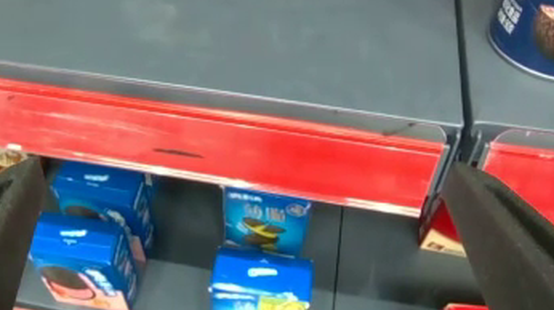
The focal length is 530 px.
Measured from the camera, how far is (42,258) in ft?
1.78

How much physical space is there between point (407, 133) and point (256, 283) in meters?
0.30

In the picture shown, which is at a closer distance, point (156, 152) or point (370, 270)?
point (156, 152)

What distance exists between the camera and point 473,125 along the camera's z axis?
26.7 centimetres

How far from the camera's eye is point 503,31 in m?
0.29

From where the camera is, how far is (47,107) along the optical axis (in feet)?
0.90

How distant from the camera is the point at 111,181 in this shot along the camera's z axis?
583 mm

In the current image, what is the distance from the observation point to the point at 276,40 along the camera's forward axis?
298 mm

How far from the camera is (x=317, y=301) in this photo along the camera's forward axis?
0.66 metres

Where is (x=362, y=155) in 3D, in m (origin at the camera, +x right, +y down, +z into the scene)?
(0.042, 0.001, 0.271)

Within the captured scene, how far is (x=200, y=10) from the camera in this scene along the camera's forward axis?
12.29 inches

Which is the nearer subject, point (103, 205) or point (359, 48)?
point (359, 48)

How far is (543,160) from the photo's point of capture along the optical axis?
261 millimetres

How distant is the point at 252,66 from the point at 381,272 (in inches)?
18.56

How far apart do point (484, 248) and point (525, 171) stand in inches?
6.75

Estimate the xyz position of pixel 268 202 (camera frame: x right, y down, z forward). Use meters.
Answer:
(-0.012, 0.053, 0.589)

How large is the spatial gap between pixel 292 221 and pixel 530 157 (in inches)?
14.55

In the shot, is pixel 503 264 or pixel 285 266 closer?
pixel 503 264

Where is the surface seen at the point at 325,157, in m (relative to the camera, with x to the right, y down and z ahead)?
(0.024, 0.002, 0.273)

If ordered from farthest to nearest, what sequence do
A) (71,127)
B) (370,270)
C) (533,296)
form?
(370,270) → (71,127) → (533,296)

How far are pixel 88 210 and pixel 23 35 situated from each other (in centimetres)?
32.9

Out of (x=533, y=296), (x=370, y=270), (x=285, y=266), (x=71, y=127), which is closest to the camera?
(x=533, y=296)

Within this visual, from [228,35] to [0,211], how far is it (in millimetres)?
221
